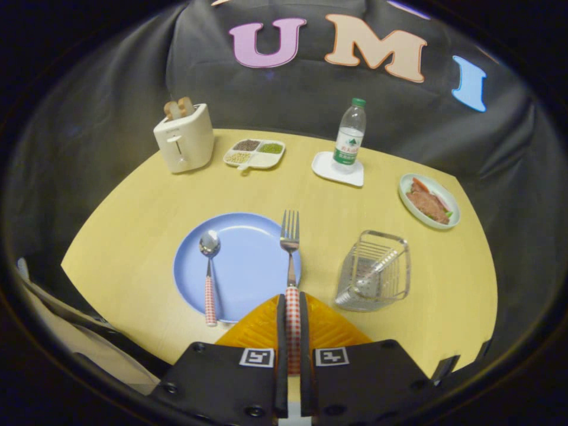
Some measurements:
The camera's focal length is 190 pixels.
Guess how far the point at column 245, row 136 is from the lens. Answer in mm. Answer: 641
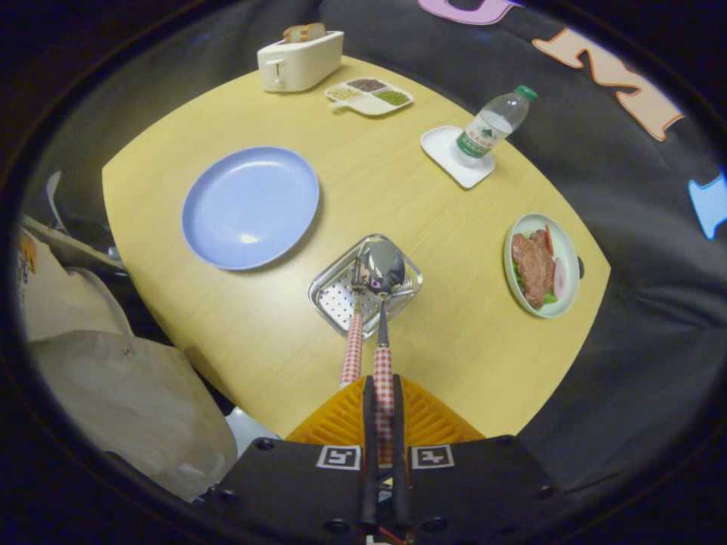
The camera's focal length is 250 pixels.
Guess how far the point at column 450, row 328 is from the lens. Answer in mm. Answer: 340
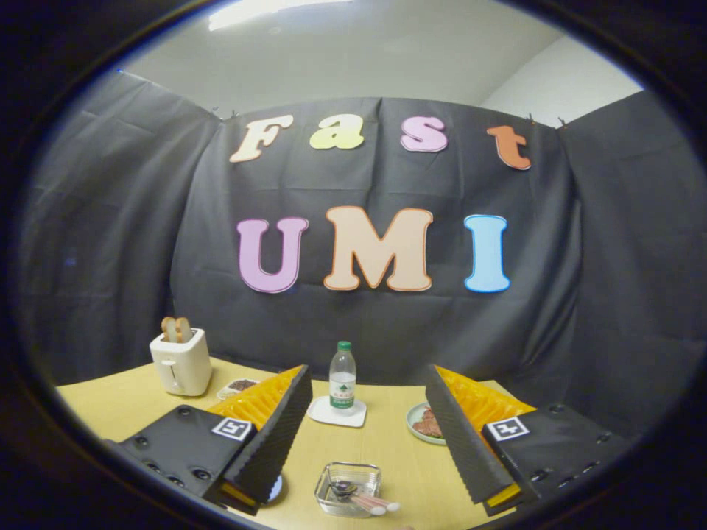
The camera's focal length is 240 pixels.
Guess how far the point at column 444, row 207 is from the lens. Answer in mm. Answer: 764
